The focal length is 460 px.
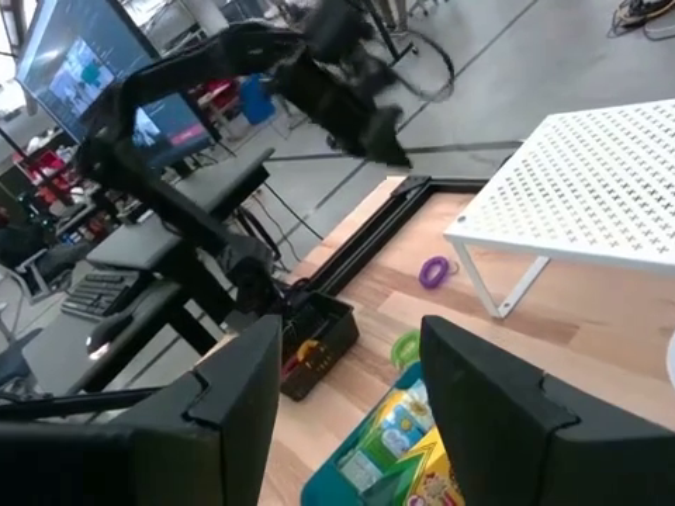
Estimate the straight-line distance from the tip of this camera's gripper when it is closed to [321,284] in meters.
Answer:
0.702

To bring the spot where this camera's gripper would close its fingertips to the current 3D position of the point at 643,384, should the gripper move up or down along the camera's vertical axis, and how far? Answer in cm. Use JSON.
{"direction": "down", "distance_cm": 9.6}

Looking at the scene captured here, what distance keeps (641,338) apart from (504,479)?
46.2cm

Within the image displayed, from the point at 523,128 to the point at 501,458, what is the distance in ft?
10.110

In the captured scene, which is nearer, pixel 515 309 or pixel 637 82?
pixel 515 309

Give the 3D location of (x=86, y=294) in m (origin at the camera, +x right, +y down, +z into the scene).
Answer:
(-0.734, 0.121, 1.290)

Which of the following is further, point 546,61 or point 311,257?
point 546,61

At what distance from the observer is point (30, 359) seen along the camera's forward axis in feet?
3.979

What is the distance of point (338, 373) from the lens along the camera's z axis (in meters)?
0.628

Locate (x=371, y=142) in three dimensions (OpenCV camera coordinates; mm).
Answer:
(39, -129, 540)

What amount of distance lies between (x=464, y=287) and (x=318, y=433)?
271mm

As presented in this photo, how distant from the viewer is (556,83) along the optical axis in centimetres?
306.2

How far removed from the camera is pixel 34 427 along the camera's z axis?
0.111 ft

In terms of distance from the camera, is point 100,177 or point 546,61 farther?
point 546,61

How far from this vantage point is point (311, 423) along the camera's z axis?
1.913 feet

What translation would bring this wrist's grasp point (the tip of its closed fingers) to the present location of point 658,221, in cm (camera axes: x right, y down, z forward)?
(23.9, -4.3, 25.0)

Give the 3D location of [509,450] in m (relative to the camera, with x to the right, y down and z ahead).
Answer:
(0.025, 0.029, 0.069)

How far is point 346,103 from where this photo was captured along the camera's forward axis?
0.564 metres

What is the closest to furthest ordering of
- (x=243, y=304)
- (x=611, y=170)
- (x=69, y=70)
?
(x=611, y=170) → (x=243, y=304) → (x=69, y=70)

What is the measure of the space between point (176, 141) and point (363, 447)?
2.661 feet

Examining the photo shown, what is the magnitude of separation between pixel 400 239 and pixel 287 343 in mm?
267

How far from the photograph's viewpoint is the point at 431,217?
0.810 m

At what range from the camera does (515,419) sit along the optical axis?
0.067 m

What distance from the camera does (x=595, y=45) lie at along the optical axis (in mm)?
3191

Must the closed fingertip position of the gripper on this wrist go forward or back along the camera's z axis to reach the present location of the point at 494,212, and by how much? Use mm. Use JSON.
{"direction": "forward", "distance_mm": 367}

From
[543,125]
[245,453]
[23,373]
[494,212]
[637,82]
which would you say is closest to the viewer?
[245,453]

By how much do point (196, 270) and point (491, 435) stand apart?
1090mm
